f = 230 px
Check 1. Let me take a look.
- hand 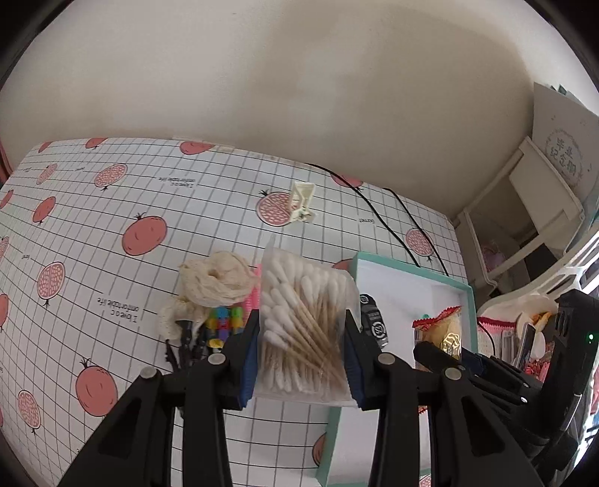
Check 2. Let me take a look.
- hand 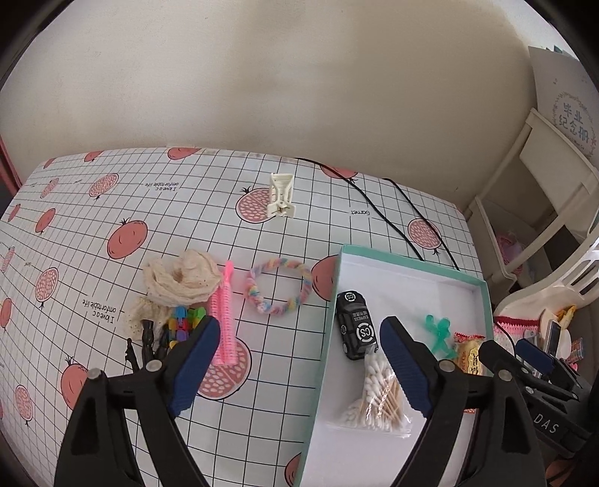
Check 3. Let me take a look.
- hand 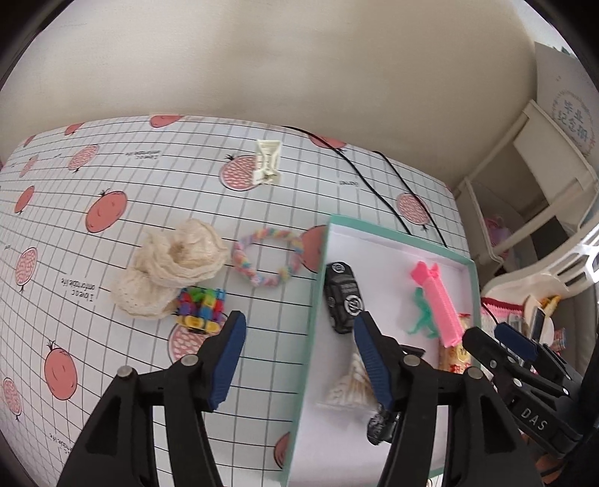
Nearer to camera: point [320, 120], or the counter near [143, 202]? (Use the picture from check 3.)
the counter near [143, 202]
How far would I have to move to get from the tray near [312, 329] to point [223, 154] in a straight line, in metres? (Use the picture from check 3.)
around 0.258 m
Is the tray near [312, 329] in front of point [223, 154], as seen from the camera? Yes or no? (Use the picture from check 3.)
yes
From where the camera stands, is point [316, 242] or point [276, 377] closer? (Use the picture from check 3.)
point [276, 377]
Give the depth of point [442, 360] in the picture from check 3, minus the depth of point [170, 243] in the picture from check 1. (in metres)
-0.052 m
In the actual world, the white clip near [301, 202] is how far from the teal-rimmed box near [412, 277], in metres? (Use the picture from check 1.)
around 0.202 m
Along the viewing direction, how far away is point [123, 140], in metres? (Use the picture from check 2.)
around 0.457 m
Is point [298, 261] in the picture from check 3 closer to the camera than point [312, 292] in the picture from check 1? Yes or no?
no
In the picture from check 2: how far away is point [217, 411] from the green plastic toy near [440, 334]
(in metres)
around 0.258 m
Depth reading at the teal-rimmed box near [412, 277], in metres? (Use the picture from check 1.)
around 0.320 m
